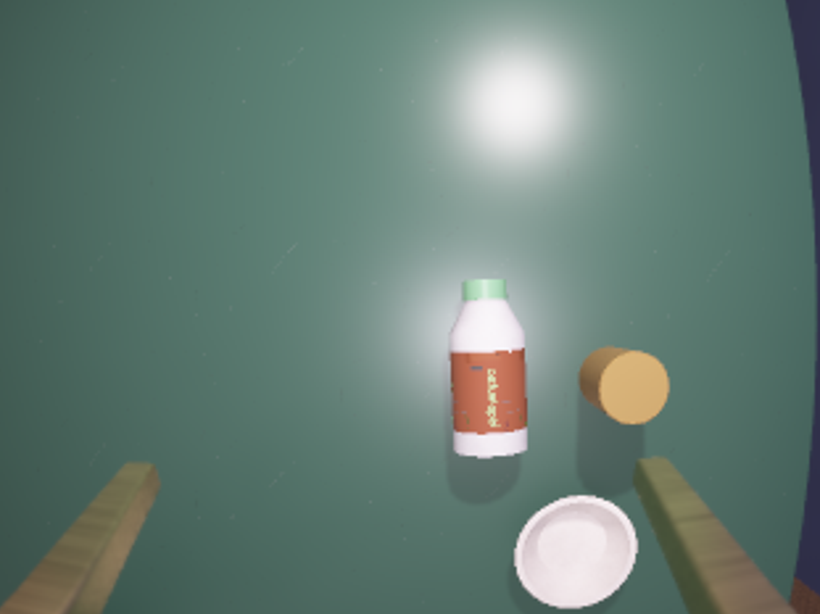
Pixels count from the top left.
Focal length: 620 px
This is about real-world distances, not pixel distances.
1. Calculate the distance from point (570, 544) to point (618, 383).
145mm
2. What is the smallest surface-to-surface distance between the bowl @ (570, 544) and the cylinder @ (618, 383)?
60mm
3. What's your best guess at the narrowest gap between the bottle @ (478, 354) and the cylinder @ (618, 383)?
41mm
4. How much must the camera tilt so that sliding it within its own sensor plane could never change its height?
5 degrees
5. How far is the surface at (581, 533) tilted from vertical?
90 degrees
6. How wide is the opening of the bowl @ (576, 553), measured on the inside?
78mm
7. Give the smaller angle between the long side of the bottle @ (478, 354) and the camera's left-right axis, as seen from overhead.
88 degrees
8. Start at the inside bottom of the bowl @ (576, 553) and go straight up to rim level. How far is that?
21mm
